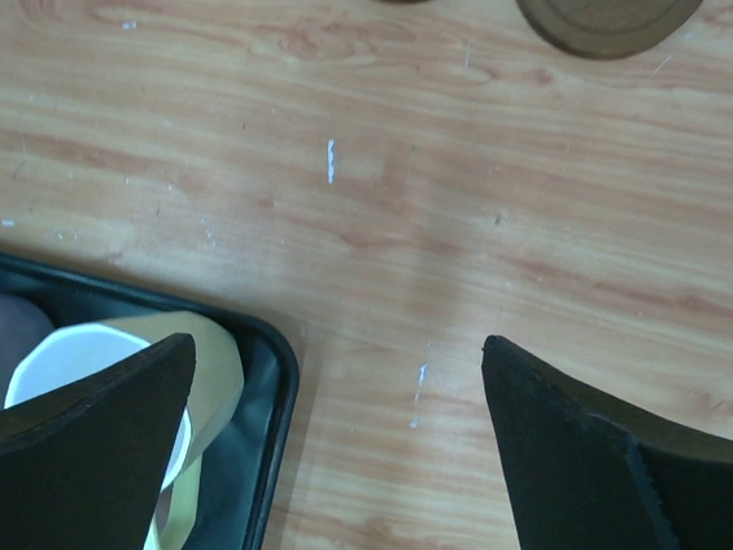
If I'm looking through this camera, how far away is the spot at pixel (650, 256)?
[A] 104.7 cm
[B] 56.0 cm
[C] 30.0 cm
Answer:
C
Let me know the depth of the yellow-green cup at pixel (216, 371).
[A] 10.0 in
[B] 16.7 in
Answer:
A
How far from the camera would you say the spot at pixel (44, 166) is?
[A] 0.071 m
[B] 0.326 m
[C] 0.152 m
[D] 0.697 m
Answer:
B
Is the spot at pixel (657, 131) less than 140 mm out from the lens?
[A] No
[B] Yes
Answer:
A
